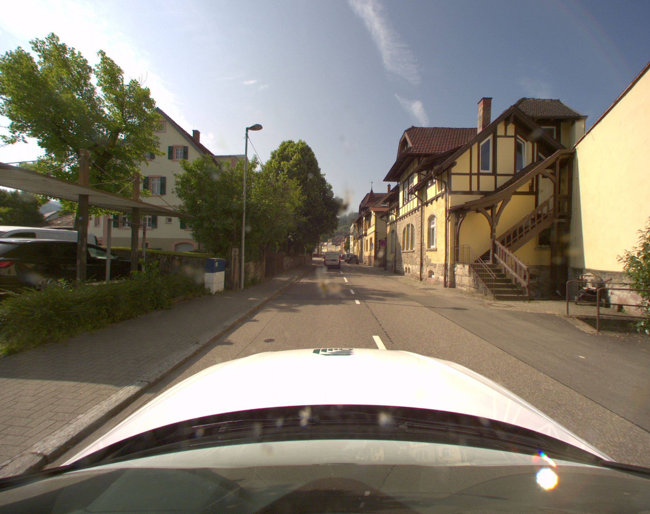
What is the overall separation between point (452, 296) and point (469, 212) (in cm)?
474

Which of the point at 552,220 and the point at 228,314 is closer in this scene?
the point at 228,314

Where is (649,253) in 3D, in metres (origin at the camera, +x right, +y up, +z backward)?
(7.12, 0.09, -5.27)

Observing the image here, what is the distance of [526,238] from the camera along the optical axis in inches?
414

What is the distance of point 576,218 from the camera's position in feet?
32.8

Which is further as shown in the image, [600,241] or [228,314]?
[600,241]

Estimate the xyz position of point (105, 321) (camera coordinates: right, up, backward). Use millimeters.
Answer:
(-4106, -1183, -4697)

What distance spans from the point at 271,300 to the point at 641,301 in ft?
31.5

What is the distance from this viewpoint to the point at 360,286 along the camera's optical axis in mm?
11325

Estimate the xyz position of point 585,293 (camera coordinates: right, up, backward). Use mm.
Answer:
(8294, -1155, -7682)

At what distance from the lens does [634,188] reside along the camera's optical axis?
252 inches

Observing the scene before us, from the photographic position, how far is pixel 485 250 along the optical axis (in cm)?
1171

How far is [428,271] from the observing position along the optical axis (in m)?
14.3

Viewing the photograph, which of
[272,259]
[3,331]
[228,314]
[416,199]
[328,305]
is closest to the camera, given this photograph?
[3,331]

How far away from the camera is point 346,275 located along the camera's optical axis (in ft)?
55.5

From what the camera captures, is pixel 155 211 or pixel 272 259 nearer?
pixel 155 211

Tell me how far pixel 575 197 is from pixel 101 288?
1599cm

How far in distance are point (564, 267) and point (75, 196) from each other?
17.6 metres

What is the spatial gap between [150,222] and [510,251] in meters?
27.7

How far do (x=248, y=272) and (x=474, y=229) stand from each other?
10642 mm

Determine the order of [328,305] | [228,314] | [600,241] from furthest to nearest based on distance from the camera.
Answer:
[600,241], [328,305], [228,314]

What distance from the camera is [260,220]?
9.99m

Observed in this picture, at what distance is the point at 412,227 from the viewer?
17.7 meters
